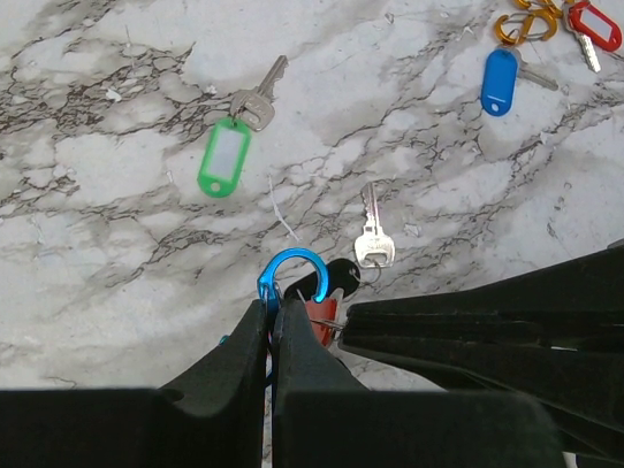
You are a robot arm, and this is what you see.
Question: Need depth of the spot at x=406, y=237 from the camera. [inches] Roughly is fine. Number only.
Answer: 11

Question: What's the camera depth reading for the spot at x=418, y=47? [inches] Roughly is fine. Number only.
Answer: 12

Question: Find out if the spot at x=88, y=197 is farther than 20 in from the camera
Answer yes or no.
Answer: No

